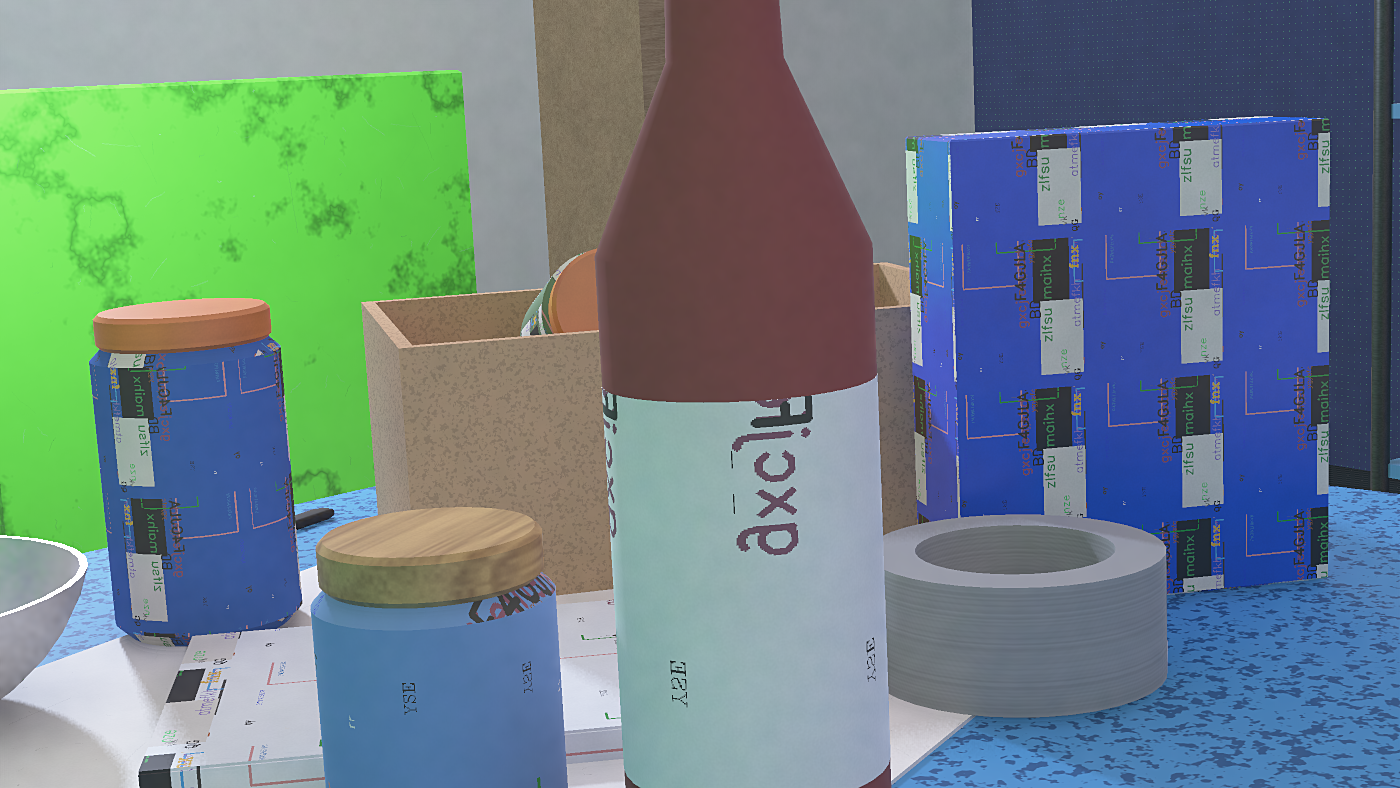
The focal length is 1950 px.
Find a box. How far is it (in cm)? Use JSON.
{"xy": [1129, 335], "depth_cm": 82.2}
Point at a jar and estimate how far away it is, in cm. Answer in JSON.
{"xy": [438, 653], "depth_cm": 55.4}
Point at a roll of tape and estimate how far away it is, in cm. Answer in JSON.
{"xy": [1024, 618], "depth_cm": 69.2}
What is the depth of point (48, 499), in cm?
207.6
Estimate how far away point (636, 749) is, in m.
0.537
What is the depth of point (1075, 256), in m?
0.812
